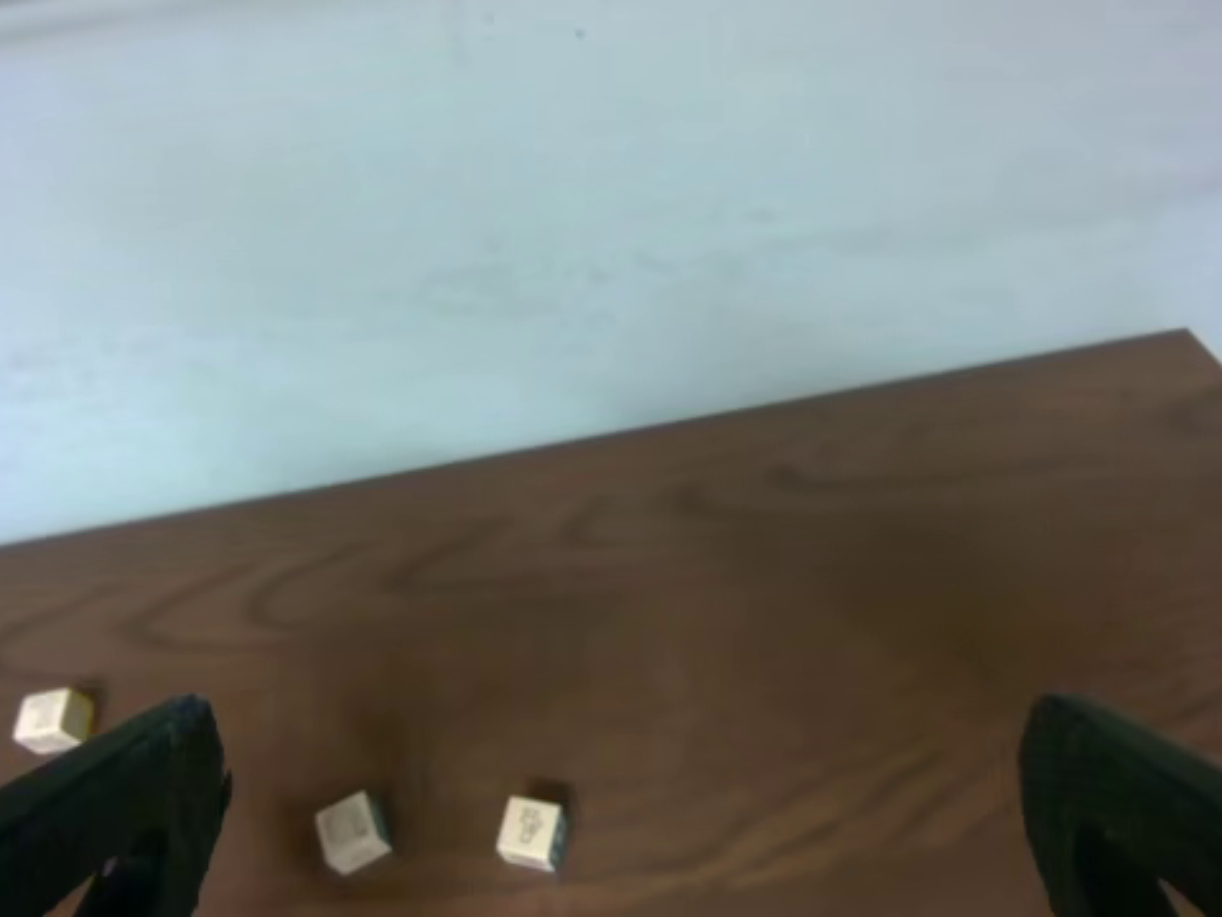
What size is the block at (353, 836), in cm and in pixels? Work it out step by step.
Physical size ≈ 3.9 cm
Edges: (337, 803), (368, 865)
Size in the image = √((368 - 337)² + (865 - 803)²) = 69 px
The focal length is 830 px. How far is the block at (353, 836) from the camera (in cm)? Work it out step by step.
Depth = focal length × physical size / size in the image = 830 × 3.9 / 69 = 46.9 cm
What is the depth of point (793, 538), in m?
0.607
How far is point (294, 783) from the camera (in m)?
0.525
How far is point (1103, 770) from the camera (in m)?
0.076
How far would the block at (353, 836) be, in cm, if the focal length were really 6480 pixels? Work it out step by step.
Depth = focal length × physical size / size in the image = 6480 × 3.9 / 69 = 366.3 cm
